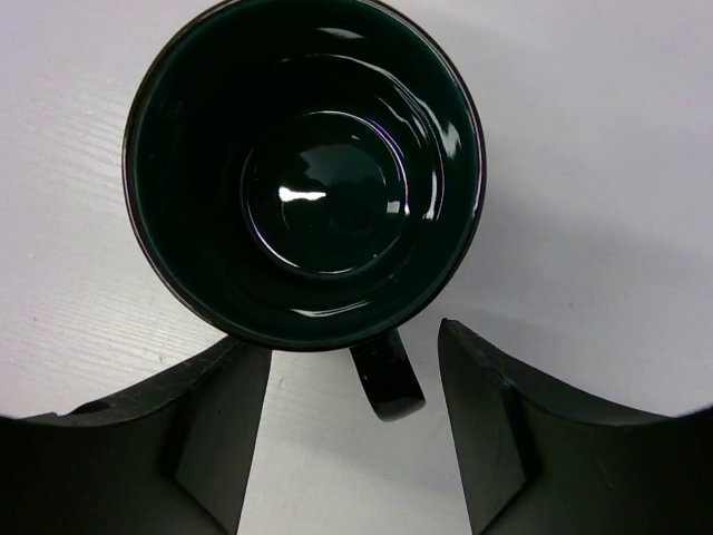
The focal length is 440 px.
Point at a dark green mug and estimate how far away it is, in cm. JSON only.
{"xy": [305, 149], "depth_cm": 16.0}
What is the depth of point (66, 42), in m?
0.18
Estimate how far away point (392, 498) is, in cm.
20.5
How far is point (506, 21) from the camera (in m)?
0.18
